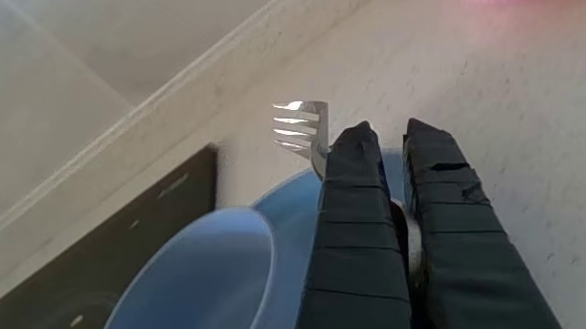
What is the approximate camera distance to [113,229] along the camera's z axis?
514 mm

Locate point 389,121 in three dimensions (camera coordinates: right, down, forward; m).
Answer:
(0.057, -0.025, 0.366)

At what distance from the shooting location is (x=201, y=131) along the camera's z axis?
54.0 cm

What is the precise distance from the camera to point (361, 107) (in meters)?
0.399

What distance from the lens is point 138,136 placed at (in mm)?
561

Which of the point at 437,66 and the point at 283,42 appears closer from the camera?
the point at 437,66

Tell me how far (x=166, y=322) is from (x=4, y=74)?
32.3 centimetres

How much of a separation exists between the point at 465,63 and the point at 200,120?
0.270 metres

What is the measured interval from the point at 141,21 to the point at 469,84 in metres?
0.297

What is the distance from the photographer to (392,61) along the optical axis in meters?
0.409

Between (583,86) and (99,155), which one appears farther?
(99,155)

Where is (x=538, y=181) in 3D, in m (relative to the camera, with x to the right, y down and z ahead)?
(0.103, 0.007, 0.254)

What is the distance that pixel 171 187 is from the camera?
49.1cm

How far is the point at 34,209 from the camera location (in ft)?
1.958

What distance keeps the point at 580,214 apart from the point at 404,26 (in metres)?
0.234

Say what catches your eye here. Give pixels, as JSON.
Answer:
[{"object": "silver fork", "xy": [304, 128]}, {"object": "pale-blue plate", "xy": [297, 198]}]

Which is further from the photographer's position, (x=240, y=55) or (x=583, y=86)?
(x=240, y=55)

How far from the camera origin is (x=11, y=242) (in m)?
0.609
